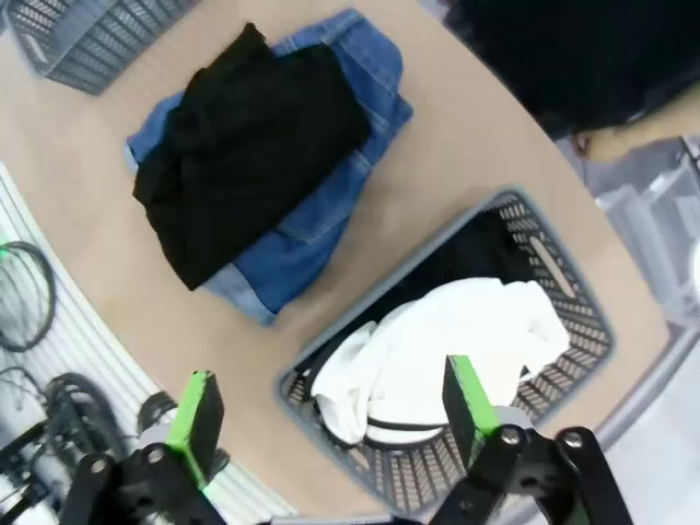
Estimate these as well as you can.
The camera sees the point at x=86, y=281 at a depth of 0.469m.
Measured from the camera, the point at x=251, y=494 is 0.645m away.
Of the point at x=316, y=268 and the point at x=80, y=365, the more distant from the viewpoint is the point at x=80, y=365.
